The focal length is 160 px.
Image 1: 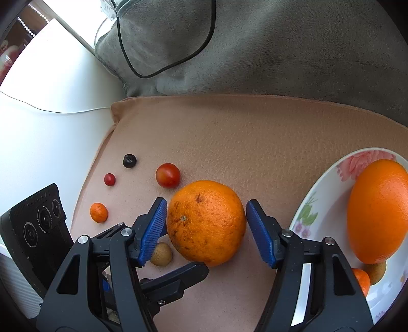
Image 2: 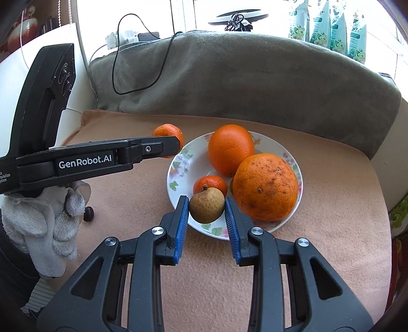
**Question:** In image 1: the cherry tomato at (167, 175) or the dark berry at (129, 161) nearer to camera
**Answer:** the cherry tomato

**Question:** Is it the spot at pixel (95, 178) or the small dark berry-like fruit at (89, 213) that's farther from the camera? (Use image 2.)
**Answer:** the spot at pixel (95, 178)

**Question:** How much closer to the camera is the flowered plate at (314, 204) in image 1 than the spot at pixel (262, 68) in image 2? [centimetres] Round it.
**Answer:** 12 cm

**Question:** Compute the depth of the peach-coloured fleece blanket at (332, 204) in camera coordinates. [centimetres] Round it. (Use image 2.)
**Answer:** about 17 cm

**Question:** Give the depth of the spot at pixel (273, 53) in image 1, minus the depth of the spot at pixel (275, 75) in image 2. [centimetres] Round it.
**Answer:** -11 cm

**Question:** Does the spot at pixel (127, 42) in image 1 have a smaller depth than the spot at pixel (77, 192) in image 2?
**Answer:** no

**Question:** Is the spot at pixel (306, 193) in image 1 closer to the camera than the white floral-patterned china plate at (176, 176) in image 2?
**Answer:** yes

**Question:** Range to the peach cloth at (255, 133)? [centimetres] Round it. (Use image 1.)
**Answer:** about 17 cm

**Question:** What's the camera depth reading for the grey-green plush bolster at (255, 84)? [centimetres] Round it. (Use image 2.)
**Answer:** about 24 cm

